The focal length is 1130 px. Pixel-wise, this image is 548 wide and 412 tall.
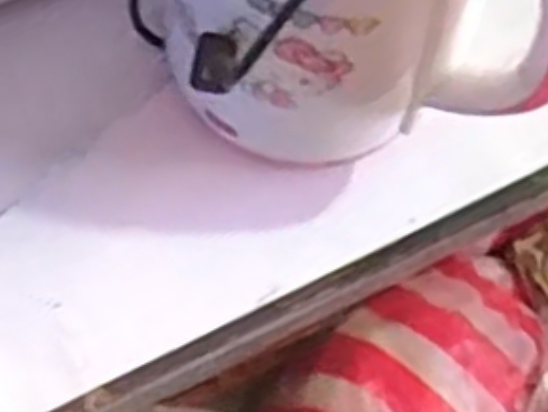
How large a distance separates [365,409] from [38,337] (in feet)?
1.72

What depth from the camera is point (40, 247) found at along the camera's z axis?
62.1 cm

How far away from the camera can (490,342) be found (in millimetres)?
1100

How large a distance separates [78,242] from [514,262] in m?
0.65

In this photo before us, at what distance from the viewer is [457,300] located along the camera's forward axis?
1136 mm

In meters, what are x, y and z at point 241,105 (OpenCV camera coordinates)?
(-0.016, -0.051, 0.569)

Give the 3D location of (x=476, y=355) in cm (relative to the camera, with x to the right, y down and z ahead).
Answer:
(19.5, 14.5, 109.0)

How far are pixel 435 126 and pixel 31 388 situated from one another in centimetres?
26.8

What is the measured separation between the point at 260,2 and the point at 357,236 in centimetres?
19.4

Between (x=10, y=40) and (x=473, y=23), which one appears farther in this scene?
(x=10, y=40)

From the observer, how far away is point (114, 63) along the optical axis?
63.2 cm

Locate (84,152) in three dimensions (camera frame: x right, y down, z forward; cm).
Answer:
(-10.7, -3.0, 63.2)

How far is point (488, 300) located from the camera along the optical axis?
1.14 m

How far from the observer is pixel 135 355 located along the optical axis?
60.4cm

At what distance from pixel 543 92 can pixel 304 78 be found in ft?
0.35

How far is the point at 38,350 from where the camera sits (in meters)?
0.60

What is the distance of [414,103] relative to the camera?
0.59 m

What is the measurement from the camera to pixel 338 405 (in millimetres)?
1108

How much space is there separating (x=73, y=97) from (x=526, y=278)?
2.132 ft

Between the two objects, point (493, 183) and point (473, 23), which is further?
point (493, 183)
